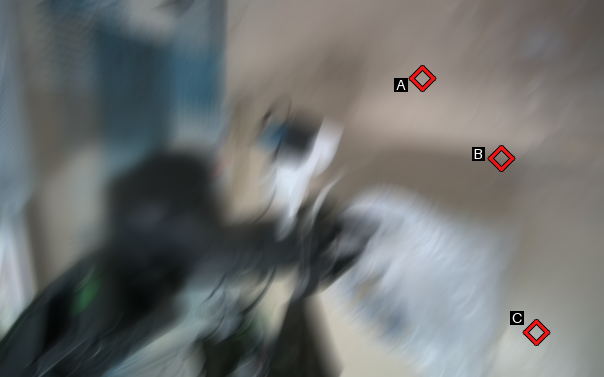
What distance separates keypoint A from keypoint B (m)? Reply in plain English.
Estimated: 0.092 m.
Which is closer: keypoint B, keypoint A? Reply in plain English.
It's keypoint B.
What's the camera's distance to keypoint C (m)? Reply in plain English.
0.157 m, roughly.
